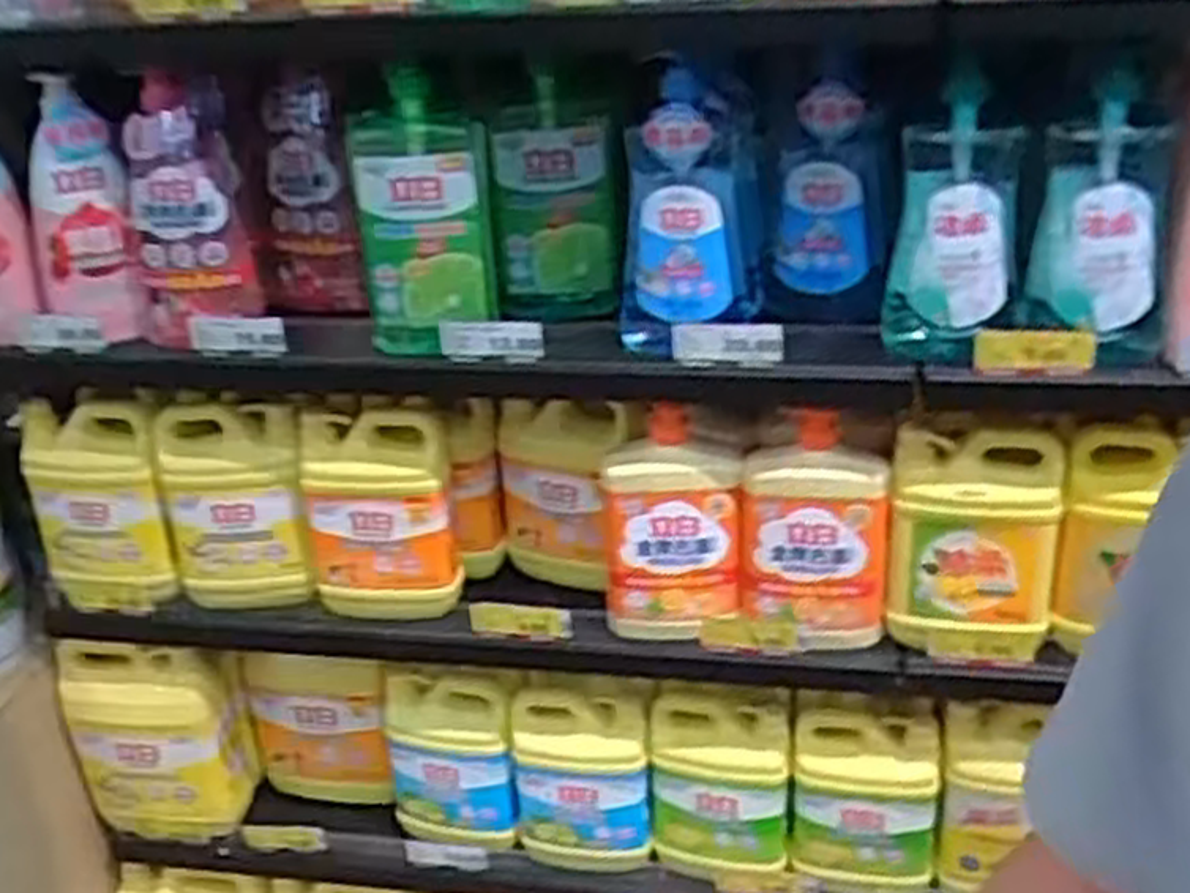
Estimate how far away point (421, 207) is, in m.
1.051
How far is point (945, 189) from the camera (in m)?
0.993
